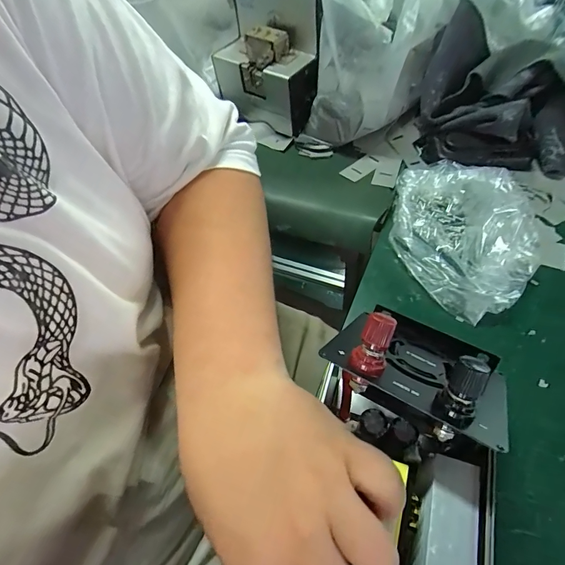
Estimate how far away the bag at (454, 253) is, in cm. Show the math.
Opposite edges: (473, 166), (473, 326)
Physical size ≈ 15.3 cm
Size in the image = 326 - 166 = 160 px
Focal length ≈ 360 px
Distance = focal length · physical size / size in the image = 360 · 15.3 / 160 = 34.4 cm
